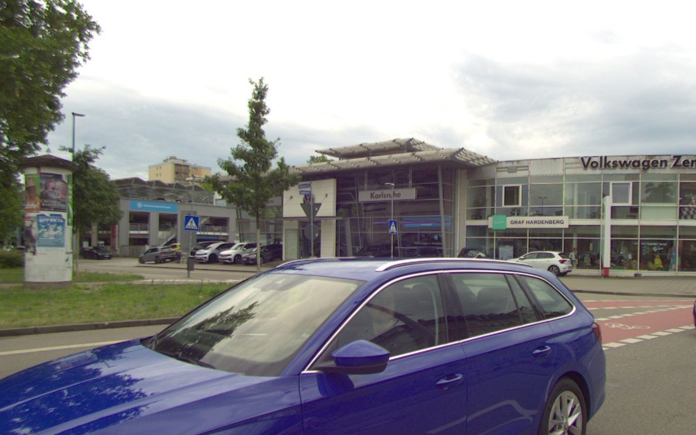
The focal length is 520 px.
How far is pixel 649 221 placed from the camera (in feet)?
105

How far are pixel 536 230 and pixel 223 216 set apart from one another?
53.9m

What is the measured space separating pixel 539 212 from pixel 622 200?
5.70 m

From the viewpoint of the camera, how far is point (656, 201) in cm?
3211

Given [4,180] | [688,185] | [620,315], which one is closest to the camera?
[620,315]

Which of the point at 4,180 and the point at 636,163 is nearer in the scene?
the point at 4,180

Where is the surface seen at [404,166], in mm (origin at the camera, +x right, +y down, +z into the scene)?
(3999, -3415, 37041)

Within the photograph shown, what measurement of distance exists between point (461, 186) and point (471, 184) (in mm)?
732

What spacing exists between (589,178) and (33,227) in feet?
102

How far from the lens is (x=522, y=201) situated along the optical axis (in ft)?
129

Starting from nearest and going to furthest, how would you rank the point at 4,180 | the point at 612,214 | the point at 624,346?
1. the point at 624,346
2. the point at 4,180
3. the point at 612,214

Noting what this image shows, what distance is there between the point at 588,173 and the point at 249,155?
2592 cm

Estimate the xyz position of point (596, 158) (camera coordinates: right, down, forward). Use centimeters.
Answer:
(1562, -355, 3292)

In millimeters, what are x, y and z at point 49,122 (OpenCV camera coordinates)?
(-14693, -4464, 25940)

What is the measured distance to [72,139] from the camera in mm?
29166

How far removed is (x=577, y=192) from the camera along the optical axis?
3417 centimetres

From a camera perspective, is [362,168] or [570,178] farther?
[362,168]

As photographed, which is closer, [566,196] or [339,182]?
[566,196]

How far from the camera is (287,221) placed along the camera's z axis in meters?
42.2

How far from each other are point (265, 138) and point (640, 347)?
12.2 m

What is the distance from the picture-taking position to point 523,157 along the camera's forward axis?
34679 millimetres

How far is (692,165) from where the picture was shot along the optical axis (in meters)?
31.8

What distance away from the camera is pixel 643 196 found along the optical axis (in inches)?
1392
